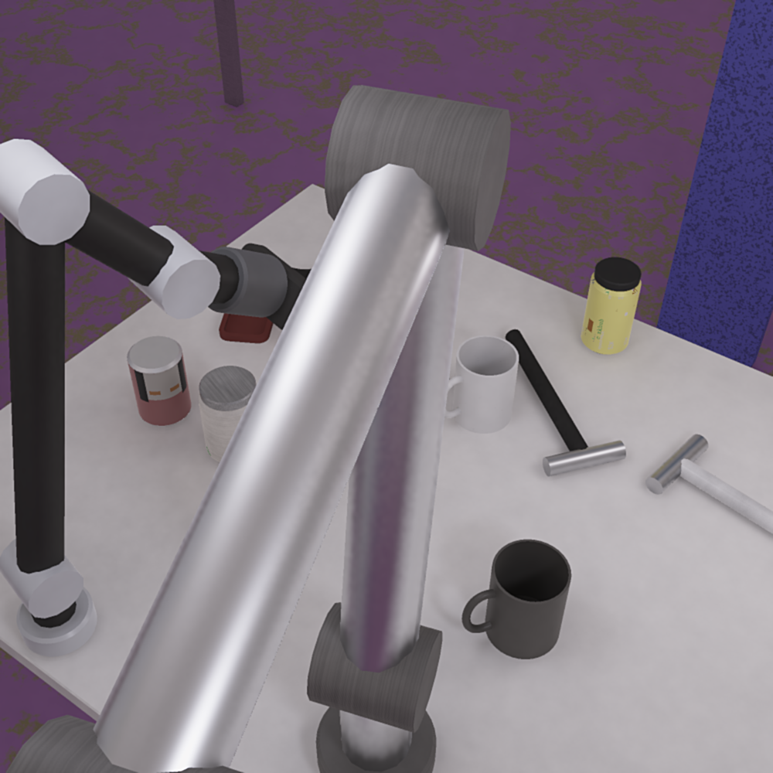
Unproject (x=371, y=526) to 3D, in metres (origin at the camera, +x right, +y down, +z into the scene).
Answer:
(-0.012, 0.115, 0.872)

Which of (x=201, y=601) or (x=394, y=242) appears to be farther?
(x=394, y=242)

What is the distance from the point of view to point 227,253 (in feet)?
3.566

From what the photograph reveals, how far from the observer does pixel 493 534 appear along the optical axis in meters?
1.350

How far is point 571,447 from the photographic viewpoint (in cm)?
143.4

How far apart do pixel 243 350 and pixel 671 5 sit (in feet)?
12.038

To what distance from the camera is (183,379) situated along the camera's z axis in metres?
1.452

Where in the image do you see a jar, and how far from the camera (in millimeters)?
(611, 305), 1524 millimeters

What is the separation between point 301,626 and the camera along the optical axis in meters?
1.251

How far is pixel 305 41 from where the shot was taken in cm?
430.8

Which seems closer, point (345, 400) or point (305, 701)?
point (345, 400)

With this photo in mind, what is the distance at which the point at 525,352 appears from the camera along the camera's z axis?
5.122 ft

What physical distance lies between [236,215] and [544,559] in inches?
95.66

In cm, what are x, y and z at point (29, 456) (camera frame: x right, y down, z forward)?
(-35.2, 6.9, 104.7)

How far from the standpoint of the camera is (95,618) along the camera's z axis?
124.3 cm

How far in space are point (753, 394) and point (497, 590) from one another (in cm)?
59.1

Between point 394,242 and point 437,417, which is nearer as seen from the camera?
point 394,242

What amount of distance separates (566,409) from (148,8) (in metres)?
3.667
